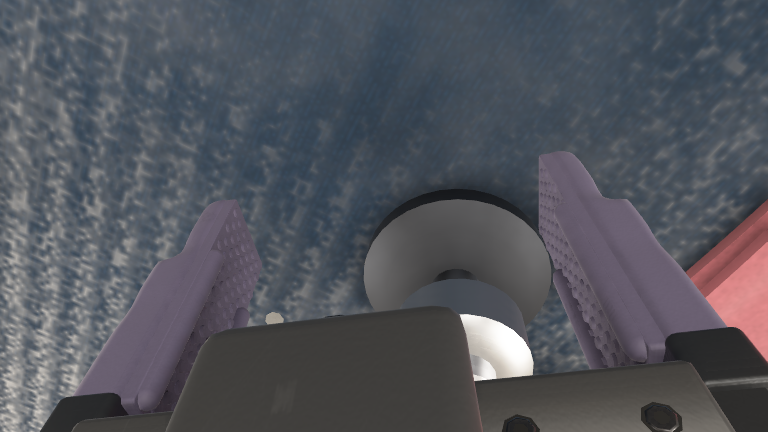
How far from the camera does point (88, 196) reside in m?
0.206

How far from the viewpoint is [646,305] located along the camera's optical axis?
9.0 centimetres

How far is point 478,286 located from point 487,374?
0.028 meters

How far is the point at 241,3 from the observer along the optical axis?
0.163 metres

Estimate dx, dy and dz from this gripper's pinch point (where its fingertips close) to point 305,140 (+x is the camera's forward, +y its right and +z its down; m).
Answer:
(0.026, -0.032, -0.028)

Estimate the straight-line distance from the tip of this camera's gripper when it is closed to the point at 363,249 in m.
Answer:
0.052

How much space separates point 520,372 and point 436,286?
0.122 feet

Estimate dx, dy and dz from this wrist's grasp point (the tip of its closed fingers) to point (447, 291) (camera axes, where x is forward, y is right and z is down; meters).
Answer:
(0.000, 0.019, 0.025)

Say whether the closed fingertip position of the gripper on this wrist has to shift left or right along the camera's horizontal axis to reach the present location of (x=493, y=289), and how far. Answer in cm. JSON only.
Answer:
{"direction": "right", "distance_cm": 3.4}

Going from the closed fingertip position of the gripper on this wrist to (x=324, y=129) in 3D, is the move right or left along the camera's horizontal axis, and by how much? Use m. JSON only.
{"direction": "left", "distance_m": 0.024}

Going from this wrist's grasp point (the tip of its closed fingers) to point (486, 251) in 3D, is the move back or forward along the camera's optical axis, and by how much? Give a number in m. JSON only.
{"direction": "forward", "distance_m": 0.027}

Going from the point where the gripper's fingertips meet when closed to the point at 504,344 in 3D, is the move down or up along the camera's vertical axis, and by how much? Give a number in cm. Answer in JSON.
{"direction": "down", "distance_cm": 4.0}

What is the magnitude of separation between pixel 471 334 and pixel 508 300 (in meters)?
0.023

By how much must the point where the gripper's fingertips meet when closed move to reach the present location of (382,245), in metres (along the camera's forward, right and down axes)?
(0.034, -0.003, 0.012)

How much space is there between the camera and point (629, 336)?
8.7cm

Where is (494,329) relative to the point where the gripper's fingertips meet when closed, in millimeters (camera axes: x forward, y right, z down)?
(-11, 32, 35)

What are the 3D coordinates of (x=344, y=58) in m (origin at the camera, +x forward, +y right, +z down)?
(0.168, -0.014, -0.055)

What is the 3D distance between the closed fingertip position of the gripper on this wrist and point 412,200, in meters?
0.035

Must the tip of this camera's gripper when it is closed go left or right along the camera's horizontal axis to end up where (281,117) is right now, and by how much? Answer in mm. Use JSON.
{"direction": "left", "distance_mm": 40}

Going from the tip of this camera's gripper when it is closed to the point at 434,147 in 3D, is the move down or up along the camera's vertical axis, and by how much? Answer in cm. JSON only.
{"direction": "up", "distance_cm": 2.5}
